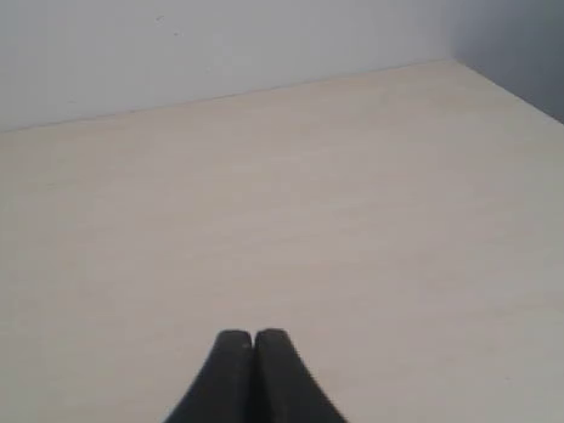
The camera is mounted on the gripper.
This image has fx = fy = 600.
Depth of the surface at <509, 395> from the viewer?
The surface at <509, 395> sits about 32.9 centimetres away.
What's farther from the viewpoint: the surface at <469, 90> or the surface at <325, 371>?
The surface at <469, 90> lies farther out.
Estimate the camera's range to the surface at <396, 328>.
Its depth is about 37.2 centimetres.
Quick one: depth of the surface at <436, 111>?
The camera is 62.0 centimetres from the surface at <436, 111>.
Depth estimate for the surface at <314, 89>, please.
I'd estimate 68.6 centimetres.
